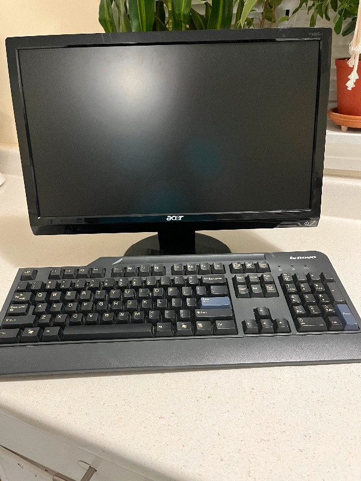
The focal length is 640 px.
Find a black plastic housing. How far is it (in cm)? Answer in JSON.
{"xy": [189, 217], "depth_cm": 97.0}
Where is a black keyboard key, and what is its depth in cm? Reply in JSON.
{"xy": [107, 332], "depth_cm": 82.2}
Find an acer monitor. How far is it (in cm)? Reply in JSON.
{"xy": [172, 131], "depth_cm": 94.1}
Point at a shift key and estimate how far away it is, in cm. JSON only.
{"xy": [213, 314], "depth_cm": 83.8}
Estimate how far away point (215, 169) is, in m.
0.957
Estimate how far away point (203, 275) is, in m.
0.911
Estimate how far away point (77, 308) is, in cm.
85.4
